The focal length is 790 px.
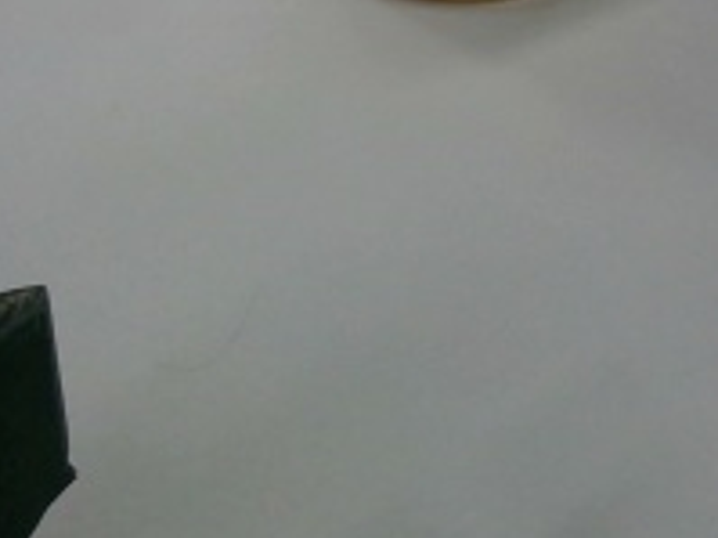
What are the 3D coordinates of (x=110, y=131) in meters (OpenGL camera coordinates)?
(-0.079, 0.044, -0.249)

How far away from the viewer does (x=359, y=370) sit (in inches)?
7.14

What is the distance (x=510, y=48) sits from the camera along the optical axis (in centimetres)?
28.6

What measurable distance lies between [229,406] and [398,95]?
0.436 feet

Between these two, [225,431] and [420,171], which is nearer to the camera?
[225,431]

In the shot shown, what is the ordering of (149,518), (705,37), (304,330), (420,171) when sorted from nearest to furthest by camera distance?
(149,518) < (304,330) < (420,171) < (705,37)

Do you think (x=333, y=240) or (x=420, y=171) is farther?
(x=420, y=171)

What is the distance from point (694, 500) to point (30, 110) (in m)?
0.225

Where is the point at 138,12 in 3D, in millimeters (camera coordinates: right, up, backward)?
(-86, 101, -307)

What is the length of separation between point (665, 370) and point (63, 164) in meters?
0.178

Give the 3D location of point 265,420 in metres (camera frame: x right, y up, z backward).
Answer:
(-0.020, -0.033, -0.172)

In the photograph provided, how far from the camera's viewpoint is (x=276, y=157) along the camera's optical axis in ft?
0.787

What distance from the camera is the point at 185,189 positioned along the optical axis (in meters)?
0.228

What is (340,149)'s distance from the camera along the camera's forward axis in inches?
9.52

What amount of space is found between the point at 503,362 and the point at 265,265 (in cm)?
6.7

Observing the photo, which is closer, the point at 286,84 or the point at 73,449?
the point at 73,449

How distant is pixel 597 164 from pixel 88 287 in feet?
0.493

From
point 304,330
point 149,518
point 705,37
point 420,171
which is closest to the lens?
point 149,518

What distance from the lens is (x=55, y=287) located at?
0.659ft

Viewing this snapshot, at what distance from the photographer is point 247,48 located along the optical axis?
0.938ft

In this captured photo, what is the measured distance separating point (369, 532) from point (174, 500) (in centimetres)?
3.9

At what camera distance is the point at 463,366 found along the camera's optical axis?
0.182m

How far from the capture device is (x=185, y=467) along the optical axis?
0.163 m
